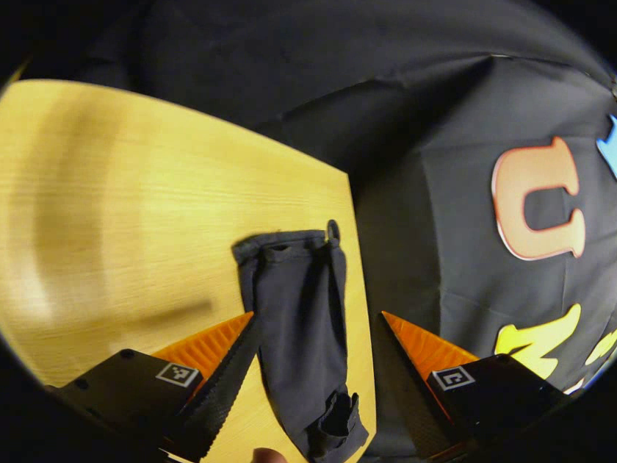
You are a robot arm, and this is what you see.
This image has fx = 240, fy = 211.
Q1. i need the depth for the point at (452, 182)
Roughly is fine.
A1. 43 centimetres

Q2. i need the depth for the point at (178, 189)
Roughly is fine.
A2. 20 centimetres

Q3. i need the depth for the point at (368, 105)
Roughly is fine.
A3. 52 centimetres

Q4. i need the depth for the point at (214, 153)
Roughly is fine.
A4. 24 centimetres

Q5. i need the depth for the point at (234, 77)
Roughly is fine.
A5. 46 centimetres

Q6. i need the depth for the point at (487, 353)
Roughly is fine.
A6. 38 centimetres

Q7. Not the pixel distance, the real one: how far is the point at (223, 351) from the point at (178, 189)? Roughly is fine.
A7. 17 centimetres

